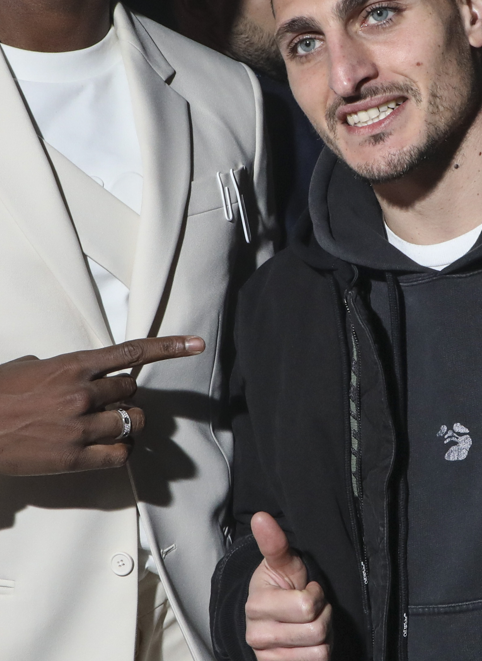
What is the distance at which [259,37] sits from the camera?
2702mm

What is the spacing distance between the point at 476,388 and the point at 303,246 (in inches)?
14.7

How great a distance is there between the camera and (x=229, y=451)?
189 centimetres

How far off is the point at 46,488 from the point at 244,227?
22.2 inches

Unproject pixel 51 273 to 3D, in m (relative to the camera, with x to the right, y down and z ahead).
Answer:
(-0.28, -0.08, 1.65)

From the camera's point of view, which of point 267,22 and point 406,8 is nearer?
point 406,8

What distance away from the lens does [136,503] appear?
170 cm

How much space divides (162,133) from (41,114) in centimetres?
20

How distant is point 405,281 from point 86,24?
0.69 meters

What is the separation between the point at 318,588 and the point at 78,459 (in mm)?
388

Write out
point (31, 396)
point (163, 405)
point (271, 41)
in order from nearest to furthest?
point (31, 396), point (163, 405), point (271, 41)

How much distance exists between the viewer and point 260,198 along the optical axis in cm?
203

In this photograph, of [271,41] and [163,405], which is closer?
[163,405]

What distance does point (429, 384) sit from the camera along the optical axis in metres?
1.68

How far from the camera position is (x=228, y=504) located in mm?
1877

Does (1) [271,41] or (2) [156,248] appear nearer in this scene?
(2) [156,248]

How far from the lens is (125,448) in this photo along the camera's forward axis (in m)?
1.56

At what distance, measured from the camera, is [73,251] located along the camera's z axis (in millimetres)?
1651

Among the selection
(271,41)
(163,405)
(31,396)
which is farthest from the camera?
(271,41)

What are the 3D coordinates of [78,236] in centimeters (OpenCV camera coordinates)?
(-25, -15, 171)

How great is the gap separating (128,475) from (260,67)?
1.37 metres

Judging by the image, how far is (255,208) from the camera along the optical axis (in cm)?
201

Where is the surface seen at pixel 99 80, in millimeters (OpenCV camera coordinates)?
(-242, -428, 1887)
